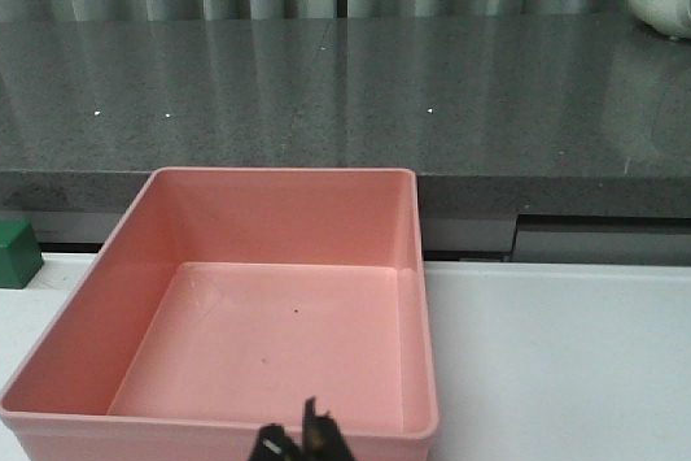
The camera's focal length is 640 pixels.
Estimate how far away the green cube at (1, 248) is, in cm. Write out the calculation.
Actual span ≈ 6.5 cm
Edge pixels: (1, 221), (1, 287)
Span in the image = 287 - 221 = 66 px
Distance = focal length × actual span / span in the image = 640 × 6.5 / 66 = 63.0 cm
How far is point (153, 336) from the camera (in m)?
0.557
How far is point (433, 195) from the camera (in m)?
0.607
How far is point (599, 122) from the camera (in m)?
0.673
